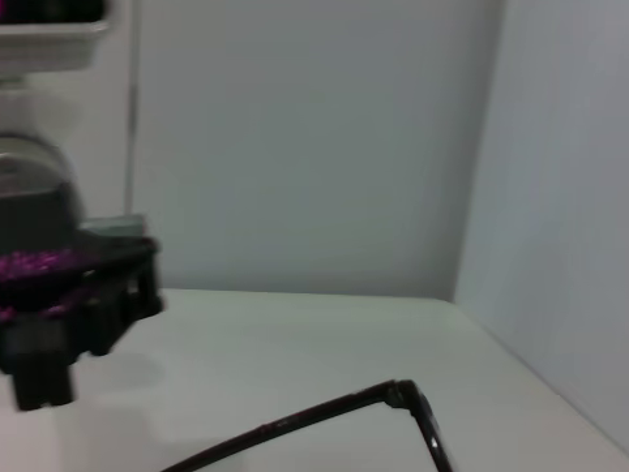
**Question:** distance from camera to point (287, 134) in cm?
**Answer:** 82.4

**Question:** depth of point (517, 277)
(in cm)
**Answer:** 77.9

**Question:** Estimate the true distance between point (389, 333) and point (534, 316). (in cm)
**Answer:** 14.6

